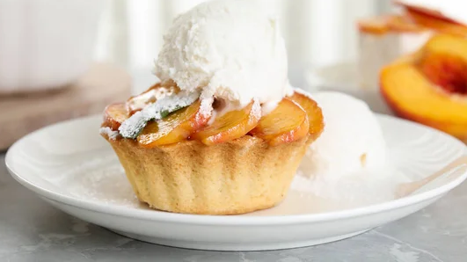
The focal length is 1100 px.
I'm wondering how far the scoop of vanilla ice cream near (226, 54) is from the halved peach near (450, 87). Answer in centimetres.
19 centimetres

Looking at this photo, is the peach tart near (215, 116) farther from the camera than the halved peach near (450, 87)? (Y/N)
N

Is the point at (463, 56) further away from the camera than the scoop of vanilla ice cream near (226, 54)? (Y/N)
Y

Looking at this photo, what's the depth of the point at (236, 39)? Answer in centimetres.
46 centimetres

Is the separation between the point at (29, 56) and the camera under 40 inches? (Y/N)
Y

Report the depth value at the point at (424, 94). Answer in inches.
23 inches

